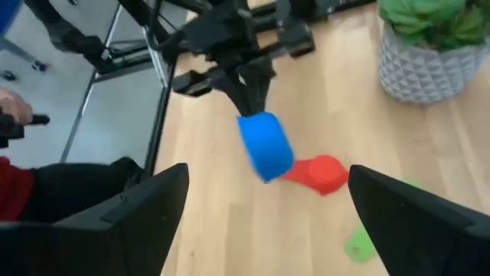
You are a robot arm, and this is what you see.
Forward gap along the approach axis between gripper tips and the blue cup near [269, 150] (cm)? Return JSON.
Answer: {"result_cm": 9.4}
